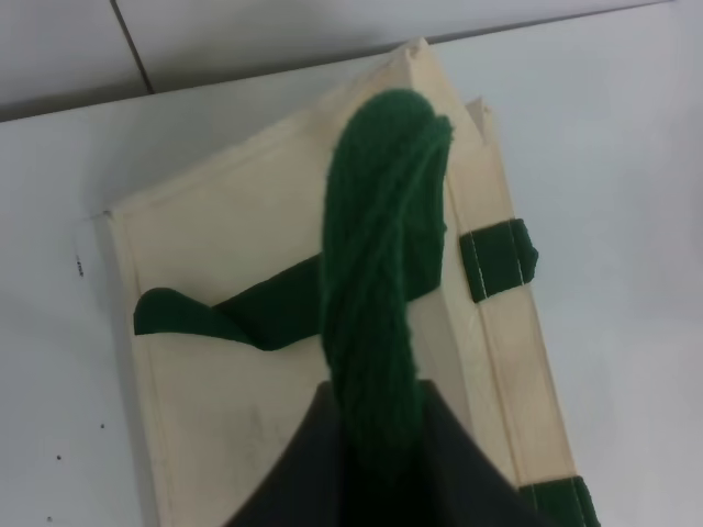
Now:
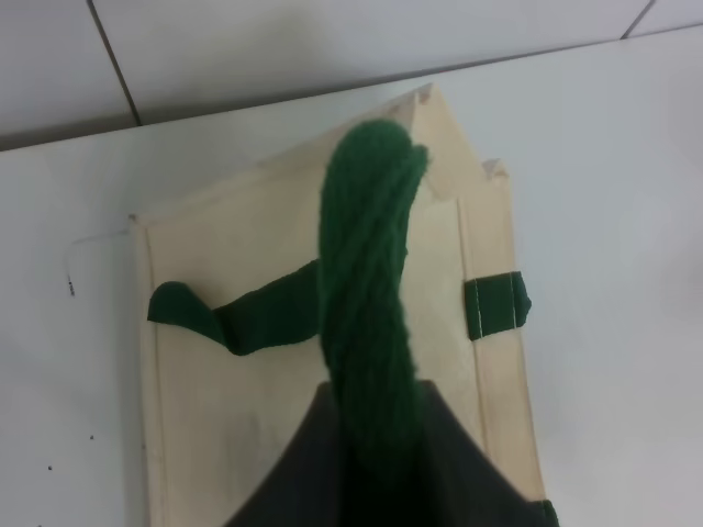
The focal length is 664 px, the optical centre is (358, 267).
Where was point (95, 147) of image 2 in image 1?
[102, 119]
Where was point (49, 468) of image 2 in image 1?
[59, 458]
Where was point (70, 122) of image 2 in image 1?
[76, 91]
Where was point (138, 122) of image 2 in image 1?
[150, 90]
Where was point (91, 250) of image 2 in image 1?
[99, 231]
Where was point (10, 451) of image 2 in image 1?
[15, 444]
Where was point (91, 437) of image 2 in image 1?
[101, 425]
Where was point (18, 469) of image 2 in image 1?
[23, 463]
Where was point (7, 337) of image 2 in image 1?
[10, 323]
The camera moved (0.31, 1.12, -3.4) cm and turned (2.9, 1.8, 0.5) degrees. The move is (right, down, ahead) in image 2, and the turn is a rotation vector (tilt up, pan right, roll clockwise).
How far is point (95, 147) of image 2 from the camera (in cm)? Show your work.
Same point in image 1: (102, 119)
Lens distortion: small
With the camera's turn undone = (102, 119) rotated by (-2.9, -1.8, -0.5) degrees = (79, 155)
Disparity in x = 79 − 95 = -16 px
Pixels from centre = 79 − 358 = -279 px
Depth = (focal length × move right − pixels from centre × move ahead) / disparity = (664 × 0.31 − (-279) × (-3.4)) / (-16) = (205.84 − 948.6) / (-16) = -742.76 / (-16) = 46.4 cm
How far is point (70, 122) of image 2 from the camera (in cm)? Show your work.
Same point in image 1: (76, 91)
Lens distortion: small
With the camera's turn undone = (76, 91) rotated by (-2.9, -1.8, -0.5) degrees = (53, 127)
Disparity in x = 53 − 70 = -17 px
Pixels from centre = 53 − 358 = -305 px
Depth = (focal length × move right − pixels from centre × move ahead) / disparity = (664 × 0.31 − (-305) × (-3.4)) / (-17) = (205.84 − 1037) / (-17) = -831.16 / (-17) = 48.9 cm
